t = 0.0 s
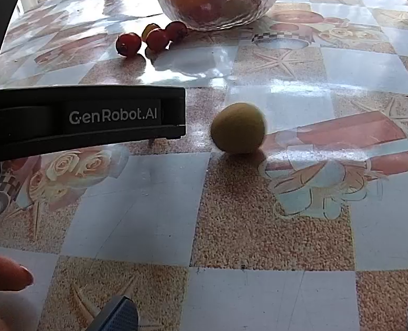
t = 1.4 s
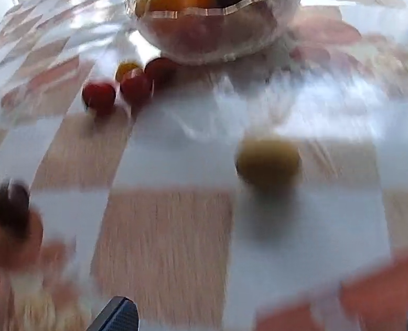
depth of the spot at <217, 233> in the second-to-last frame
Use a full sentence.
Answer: Measured from the camera, the spot at <217, 233> in the second-to-last frame is 5.3 inches away.
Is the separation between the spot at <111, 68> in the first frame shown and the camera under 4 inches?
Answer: No
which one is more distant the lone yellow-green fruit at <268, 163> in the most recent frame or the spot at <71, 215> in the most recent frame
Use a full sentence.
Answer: Of the lone yellow-green fruit at <268, 163> in the most recent frame and the spot at <71, 215> in the most recent frame, the more remote from the camera is the spot at <71, 215> in the most recent frame.
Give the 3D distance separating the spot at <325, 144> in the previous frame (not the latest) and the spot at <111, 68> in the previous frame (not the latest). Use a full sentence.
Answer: The distance from the spot at <325, 144> in the previous frame (not the latest) to the spot at <111, 68> in the previous frame (not the latest) is 7.7 inches.
